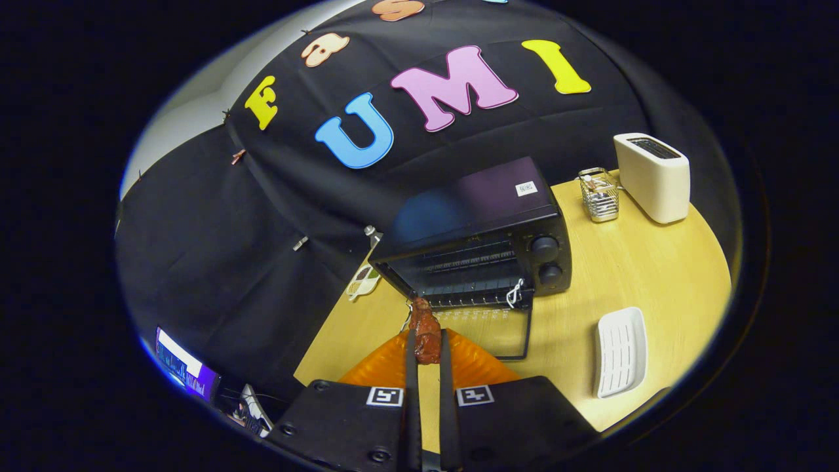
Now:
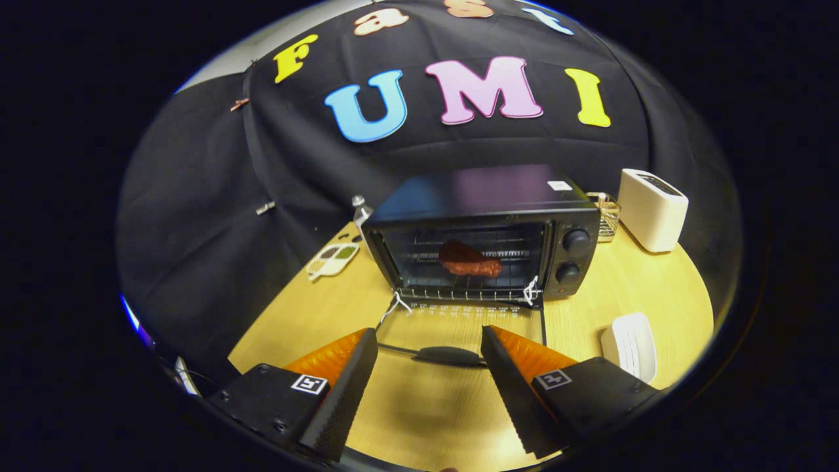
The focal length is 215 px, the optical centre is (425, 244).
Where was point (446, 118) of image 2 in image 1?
[429, 126]
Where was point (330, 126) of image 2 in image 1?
[330, 159]
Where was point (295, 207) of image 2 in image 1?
[326, 236]
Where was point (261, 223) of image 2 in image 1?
[300, 258]
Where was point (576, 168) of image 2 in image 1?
[572, 140]
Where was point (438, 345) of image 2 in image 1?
hidden
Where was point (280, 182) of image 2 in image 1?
[305, 218]
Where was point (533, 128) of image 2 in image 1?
[515, 112]
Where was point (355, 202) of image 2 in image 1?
[367, 232]
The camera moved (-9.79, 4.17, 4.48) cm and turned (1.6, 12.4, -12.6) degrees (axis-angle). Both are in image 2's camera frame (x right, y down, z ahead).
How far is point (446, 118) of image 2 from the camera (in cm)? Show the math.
Match in image 1: (429, 126)
Lens distortion: too large to triangulate
Depth by eye: about 60.0 cm
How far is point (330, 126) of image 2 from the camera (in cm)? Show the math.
Match in image 1: (330, 159)
Lens distortion: too large to triangulate
Depth by eye: about 66.9 cm
